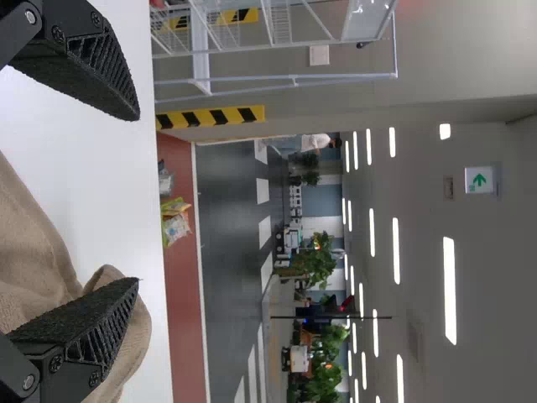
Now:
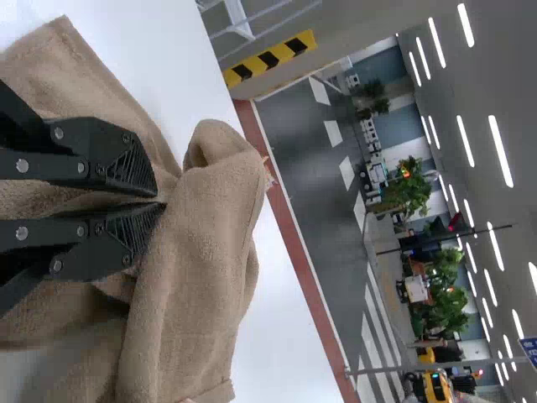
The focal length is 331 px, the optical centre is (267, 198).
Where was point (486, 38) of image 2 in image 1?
[406, 155]
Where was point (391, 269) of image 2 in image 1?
[281, 334]
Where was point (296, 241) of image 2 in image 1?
[195, 290]
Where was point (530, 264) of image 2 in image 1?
[398, 356]
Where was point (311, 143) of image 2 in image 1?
[238, 196]
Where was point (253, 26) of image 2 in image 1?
[214, 86]
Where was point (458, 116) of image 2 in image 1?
[371, 209]
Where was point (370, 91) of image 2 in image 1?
[306, 161]
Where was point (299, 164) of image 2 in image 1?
[220, 214]
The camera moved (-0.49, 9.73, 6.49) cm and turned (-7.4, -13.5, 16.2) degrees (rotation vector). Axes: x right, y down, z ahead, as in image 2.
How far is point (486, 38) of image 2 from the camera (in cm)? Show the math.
Match in image 1: (406, 155)
Lens distortion: small
Corrected for the turn = (406, 155) rotated by (7.4, 13.5, -16.2) degrees = (488, 45)
Shift in y = 45 - 38 = 7 px, too small to triangulate
Estimated depth ≈ 470.5 cm
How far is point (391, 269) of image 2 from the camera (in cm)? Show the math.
Match in image 1: (281, 334)
Lens distortion: small
Corrected for the turn = (281, 334) rotated by (7.4, 13.5, -16.2) degrees = (391, 272)
Shift in y = 272 - 269 = 3 px, too small to triangulate
Estimated depth ≈ 857.5 cm
